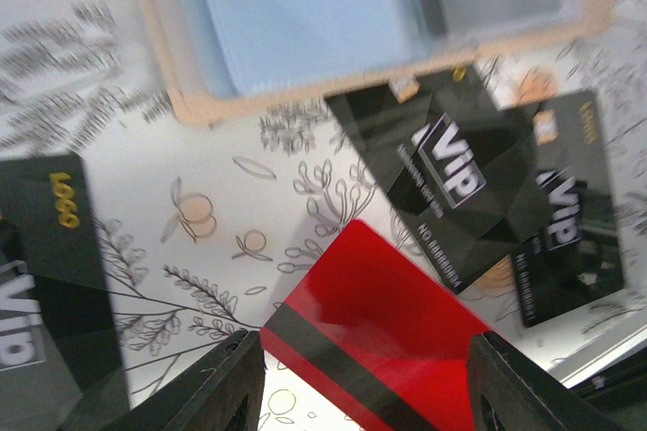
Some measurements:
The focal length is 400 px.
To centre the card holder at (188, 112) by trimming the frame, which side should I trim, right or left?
right
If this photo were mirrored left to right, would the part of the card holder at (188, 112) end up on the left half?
no
